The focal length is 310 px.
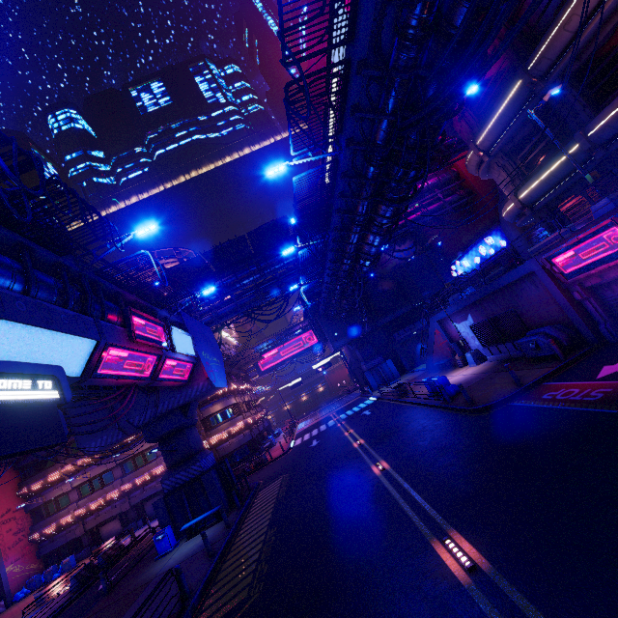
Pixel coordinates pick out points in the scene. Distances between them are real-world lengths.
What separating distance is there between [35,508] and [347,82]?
4804 cm

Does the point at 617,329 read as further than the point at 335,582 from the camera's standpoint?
Yes

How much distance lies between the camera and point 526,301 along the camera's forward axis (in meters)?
16.9

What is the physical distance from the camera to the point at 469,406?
1478 cm

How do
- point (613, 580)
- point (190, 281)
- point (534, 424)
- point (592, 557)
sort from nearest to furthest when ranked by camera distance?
1. point (613, 580)
2. point (592, 557)
3. point (534, 424)
4. point (190, 281)

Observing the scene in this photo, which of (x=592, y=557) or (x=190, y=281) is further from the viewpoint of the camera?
(x=190, y=281)

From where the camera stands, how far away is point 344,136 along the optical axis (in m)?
12.2

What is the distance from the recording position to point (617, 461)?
6738mm

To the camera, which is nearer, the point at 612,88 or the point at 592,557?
the point at 592,557

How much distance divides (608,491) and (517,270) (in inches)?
493

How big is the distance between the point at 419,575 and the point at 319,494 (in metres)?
8.70

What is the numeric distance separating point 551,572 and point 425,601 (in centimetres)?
229

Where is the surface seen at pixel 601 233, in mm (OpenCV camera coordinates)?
(10797, -2802, 11422)

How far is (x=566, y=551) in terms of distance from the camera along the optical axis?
5.34 m

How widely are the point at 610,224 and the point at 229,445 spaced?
3595cm

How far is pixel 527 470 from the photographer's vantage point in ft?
26.4

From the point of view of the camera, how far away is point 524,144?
19391 mm

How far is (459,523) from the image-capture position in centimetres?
746

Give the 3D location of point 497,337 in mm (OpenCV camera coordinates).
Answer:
(12161, 1835, 19906)

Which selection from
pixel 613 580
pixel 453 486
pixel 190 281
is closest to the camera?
pixel 613 580

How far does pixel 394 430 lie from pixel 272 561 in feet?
33.4

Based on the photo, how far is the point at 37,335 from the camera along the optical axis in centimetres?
887

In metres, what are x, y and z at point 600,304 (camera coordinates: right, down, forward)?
(12.91, -0.19, 13.70)
